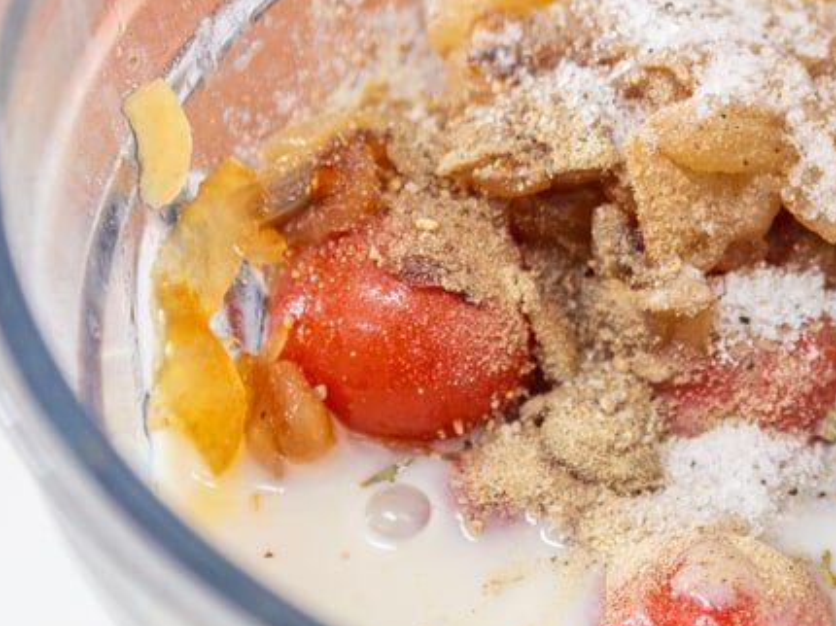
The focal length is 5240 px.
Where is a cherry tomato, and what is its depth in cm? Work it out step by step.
Position in the image: (391, 341)
Edges: (269, 280), (508, 397)
Size in the image = √((508 − 269)² + (397 − 280)²) = 266 px
Real size ≈ 2.3 cm
Depth = focal length × real size ÷ size in the image = 5240 × 2.3 ÷ 266 = 45.3 cm
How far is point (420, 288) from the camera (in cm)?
45.7
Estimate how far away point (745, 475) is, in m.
0.455
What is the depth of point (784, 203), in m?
0.465
